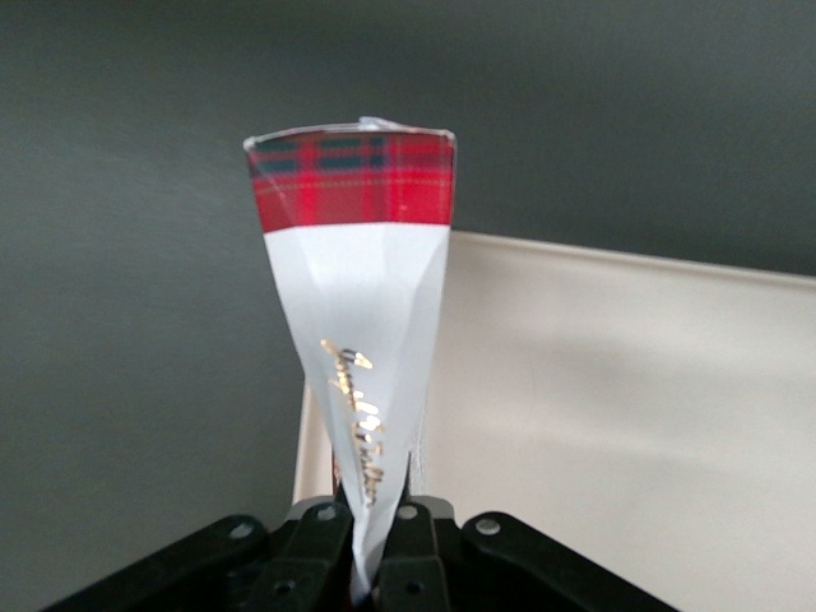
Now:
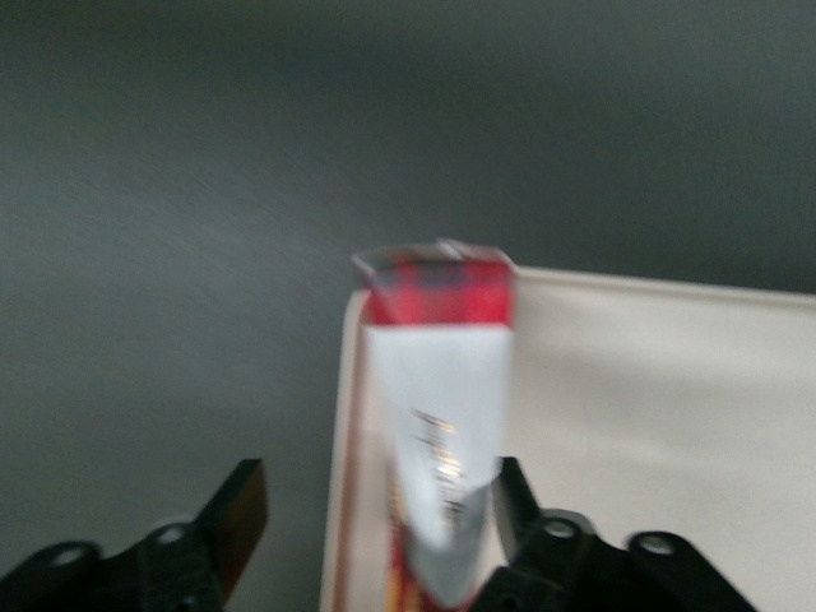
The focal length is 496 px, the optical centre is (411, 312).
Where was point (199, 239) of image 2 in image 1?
[184, 200]
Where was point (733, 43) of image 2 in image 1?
[678, 40]
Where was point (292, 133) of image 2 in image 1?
[273, 104]
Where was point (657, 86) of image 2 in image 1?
[609, 75]
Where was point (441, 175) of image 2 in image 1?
hidden
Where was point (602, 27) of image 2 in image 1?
[562, 18]
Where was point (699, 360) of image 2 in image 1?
[634, 325]
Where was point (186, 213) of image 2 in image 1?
[172, 175]
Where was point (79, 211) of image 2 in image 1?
[69, 169]
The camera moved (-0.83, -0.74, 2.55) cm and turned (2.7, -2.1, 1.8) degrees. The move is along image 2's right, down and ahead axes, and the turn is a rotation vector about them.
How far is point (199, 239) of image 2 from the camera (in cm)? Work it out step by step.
In image 1: (184, 200)
Lens distortion: small
With the camera's turn undone = (184, 200) rotated by (-2.7, 2.1, -1.8) degrees = (205, 233)
Parallax in x = 205 - 199 = 6 px, too small to triangulate
Estimated depth ≈ 25.1 cm
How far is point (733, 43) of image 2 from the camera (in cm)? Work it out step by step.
In image 1: (678, 40)
Lens distortion: small
With the camera's turn undone = (678, 40) rotated by (-2.7, 2.1, -1.8) degrees = (687, 56)
Parallax in x = 687 - 733 = -46 px
Pixels from centre = 687 - 411 = 276 px
Depth = (focal length · move right - pixels from centre · move ahead) / parallax = (496 · (-0.83) - 276 · 2.55) / (-46) = (-411.68 - 703.8) / (-46) = -1115.48 / (-46) = 24.2 cm
